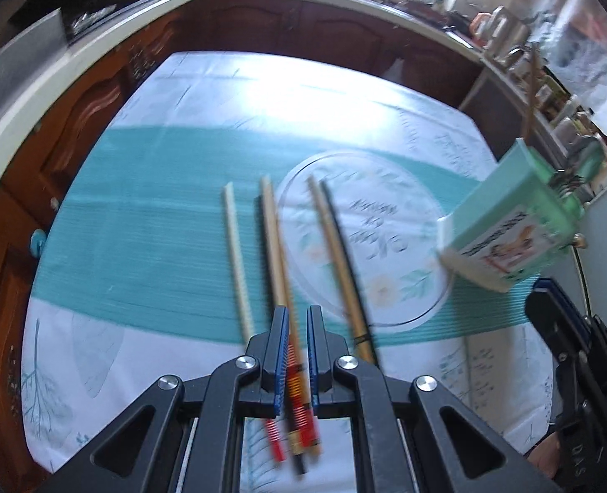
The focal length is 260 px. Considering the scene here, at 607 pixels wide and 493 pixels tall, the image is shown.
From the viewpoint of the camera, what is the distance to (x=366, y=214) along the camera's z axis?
249 mm

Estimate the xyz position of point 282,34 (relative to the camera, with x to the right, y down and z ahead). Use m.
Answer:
(-0.070, -0.721, 0.650)

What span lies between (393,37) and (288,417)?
3.426 feet

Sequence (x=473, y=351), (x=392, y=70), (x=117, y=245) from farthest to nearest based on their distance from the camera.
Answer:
(x=392, y=70) → (x=473, y=351) → (x=117, y=245)

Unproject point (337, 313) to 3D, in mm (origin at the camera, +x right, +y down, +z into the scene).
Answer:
(28, 54, 200)

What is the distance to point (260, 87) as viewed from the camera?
31.9 cm

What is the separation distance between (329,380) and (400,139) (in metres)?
0.344

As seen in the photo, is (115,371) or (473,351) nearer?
(115,371)

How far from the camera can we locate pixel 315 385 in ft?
0.244

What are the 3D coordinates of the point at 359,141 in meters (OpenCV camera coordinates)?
(0.071, -0.133, 0.300)

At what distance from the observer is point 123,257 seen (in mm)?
181

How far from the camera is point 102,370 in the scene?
0.451 ft

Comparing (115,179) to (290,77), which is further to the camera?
(290,77)

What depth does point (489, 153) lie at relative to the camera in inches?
15.62

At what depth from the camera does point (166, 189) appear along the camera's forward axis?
0.217 m

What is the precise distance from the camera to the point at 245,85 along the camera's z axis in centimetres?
31.6

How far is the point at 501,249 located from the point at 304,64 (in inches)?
16.83

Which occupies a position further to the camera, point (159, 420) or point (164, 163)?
point (164, 163)

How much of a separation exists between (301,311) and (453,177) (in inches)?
11.49

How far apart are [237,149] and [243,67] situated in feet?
0.710

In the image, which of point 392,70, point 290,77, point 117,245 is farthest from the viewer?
point 392,70

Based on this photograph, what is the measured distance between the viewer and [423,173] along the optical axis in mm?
301

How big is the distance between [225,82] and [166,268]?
29.2 centimetres
